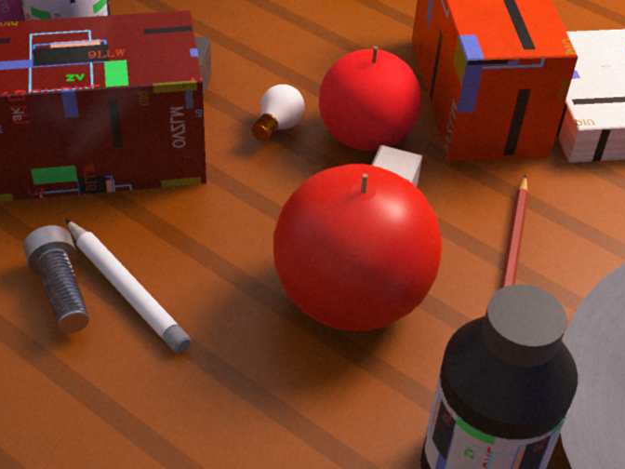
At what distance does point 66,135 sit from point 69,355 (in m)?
0.120

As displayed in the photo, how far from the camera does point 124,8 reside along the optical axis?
0.702m

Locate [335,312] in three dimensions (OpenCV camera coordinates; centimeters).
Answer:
(1.1, 3.6, 48.2)

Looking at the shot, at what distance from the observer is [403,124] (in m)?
0.585

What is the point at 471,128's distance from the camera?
1.946ft

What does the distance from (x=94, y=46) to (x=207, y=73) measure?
0.350 ft

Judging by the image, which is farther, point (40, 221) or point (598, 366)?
point (40, 221)

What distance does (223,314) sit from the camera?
524 millimetres

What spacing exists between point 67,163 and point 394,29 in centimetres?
25.6

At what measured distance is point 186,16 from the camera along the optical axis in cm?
57.3

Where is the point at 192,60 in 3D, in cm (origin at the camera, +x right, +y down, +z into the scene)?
(-6.3, -9.2, 54.5)

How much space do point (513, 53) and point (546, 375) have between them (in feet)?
0.746

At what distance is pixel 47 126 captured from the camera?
1.765 feet

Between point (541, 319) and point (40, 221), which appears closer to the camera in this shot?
point (541, 319)

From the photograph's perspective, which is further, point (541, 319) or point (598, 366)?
point (598, 366)

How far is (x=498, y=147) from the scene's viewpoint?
606 millimetres

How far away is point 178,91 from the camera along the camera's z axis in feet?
1.760

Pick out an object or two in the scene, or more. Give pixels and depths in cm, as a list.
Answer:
- bulb (278, 111): 60.4 cm
- pen (131, 289): 51.9 cm
- box (84, 104): 53.2 cm
